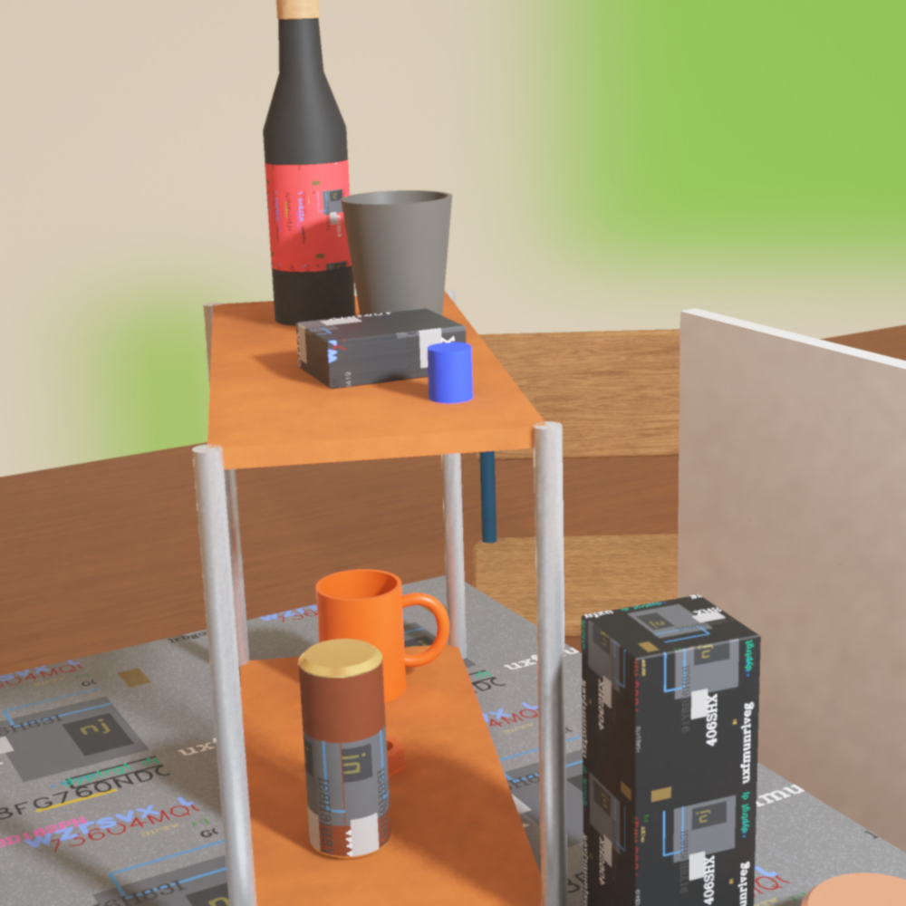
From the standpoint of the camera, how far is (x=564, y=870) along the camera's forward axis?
3.034 feet

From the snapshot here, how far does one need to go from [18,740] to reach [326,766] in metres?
0.343

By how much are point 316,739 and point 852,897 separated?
33.5 centimetres

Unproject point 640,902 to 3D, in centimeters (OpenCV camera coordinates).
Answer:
(10.4, 24.8, 86.4)

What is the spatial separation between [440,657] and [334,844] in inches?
12.81

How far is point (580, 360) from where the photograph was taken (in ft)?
9.259

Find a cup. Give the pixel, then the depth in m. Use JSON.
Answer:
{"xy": [398, 248], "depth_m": 1.023}

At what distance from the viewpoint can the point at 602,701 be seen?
2.854ft

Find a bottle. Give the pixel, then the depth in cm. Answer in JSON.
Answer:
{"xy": [306, 178], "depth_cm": 110.1}

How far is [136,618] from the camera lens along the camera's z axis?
12.574 feet

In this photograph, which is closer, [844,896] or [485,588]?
[844,896]

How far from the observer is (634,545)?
2.873 m

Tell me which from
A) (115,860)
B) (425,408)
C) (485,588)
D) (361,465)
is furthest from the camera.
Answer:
(361,465)

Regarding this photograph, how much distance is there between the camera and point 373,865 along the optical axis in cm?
99.7

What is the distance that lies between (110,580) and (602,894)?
3.335 metres

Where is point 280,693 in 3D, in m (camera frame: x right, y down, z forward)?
(-0.138, 0.192, 1.249)

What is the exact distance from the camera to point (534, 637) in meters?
1.372

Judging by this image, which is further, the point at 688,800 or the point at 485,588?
the point at 485,588

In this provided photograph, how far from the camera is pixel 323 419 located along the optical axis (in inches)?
34.62
